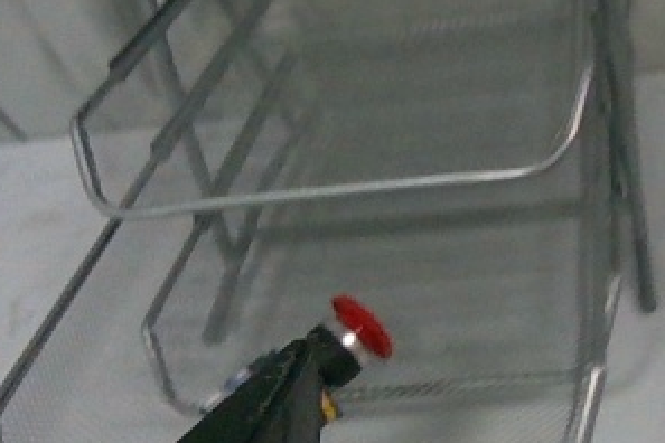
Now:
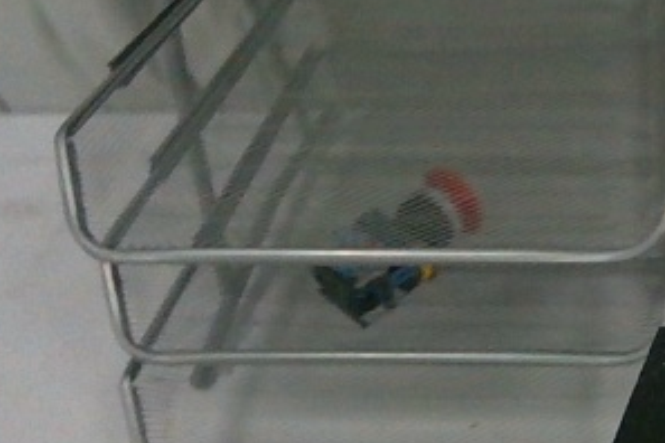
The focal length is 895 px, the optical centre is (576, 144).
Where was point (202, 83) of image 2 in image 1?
[190, 82]
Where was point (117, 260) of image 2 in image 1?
[131, 217]
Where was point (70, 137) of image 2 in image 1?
[82, 123]
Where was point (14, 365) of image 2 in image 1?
hidden
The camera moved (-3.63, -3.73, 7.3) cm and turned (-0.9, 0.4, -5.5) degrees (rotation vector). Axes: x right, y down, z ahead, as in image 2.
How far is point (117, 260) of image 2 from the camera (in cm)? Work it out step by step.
Match in image 1: (131, 217)
Lens distortion: small
With the camera's turn undone = (131, 217) rotated by (0.9, -0.4, 5.5) degrees = (119, 160)
Parallax in y = 160 - 260 = -100 px
Pixels from centre = 160 - 144 = 16 px
Depth = (focal length · move down - pixels from centre · move ahead) / parallax = (895 · (-3.73) - 16 · 7.3) / (-100) = (-3338.35 - 116.8) / (-100) = -3455.15 / (-100) = 34.6 cm
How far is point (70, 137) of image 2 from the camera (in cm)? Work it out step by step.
Match in image 1: (82, 123)
Lens distortion: small
With the camera's turn undone = (82, 123) rotated by (0.9, -0.4, 5.5) degrees = (78, 61)
Parallax in y = 61 - 137 = -76 px
Pixels from centre = 61 - 144 = -83 px
Depth = (focal length · move down - pixels from centre · move ahead) / parallax = (895 · (-3.73) - (-83) · 7.3) / (-76) = (-3338.35 - (-605.9)) / (-76) = -2732.45 / (-76) = 36.0 cm
